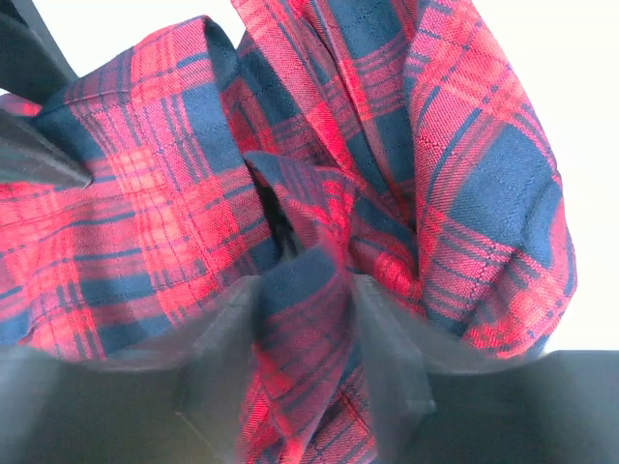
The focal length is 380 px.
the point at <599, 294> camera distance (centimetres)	21
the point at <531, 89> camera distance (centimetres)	23
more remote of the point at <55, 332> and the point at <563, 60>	point at <563, 60>
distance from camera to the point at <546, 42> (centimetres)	22
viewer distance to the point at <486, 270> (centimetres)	12
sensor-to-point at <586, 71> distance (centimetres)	22
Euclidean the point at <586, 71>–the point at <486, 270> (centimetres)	18
